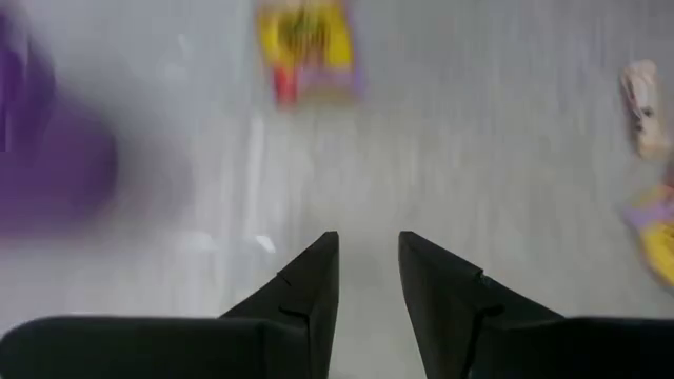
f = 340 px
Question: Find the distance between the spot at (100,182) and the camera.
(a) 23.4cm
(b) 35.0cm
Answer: (a) 23.4cm

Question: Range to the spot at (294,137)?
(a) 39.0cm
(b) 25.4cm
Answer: (b) 25.4cm

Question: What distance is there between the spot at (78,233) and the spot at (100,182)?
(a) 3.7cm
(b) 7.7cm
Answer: (a) 3.7cm

